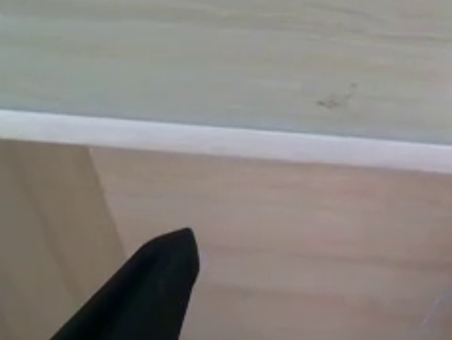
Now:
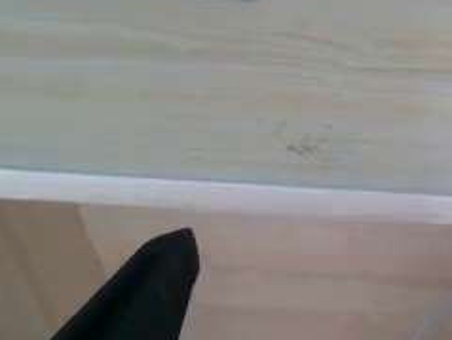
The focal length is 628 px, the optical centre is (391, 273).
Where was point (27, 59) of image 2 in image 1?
[76, 21]
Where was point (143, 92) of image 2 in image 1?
[183, 51]
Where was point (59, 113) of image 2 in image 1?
[108, 67]
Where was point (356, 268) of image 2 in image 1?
[369, 251]
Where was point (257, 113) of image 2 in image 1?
[289, 71]
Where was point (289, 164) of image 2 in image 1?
[320, 116]
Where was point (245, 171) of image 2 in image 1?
[280, 121]
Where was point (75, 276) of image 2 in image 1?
[97, 251]
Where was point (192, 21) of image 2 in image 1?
out of view
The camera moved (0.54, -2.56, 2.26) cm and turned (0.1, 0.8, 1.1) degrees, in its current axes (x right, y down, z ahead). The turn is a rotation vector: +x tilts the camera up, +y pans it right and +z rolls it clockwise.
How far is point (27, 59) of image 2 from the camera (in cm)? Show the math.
Same point in image 1: (76, 21)
Lens distortion: small
With the camera's turn undone = (76, 21) rotated by (-0.1, -0.8, -1.1) degrees = (60, 27)
Disparity in x = 60 - 27 = 33 px
Pixels from centre = 60 - 391 = -331 px
Depth = (focal length * move right - pixels from centre * move ahead) / disparity = (628 * 0.54 - (-331) * 2.26) / 33 = (339.12 - (-748.06)) / 33 = 1087.18 / 33 = 32.9 cm
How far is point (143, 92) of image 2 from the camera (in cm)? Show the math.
Same point in image 1: (183, 51)
Lens distortion: small
With the camera's turn undone = (183, 51) rotated by (-0.1, -0.8, -1.1) degrees = (169, 55)
Disparity in y = 55 - 92 = -37 px
Pixels from centre = 55 - 273 = -218 px
Depth = (focal length * move down - pixels from centre * move ahead) / disparity = (628 * (-2.56) - (-218) * 2.26) / (-37) = (-1607.68 - (-492.68)) / (-37) = -1115 / (-37) = 30.1 cm
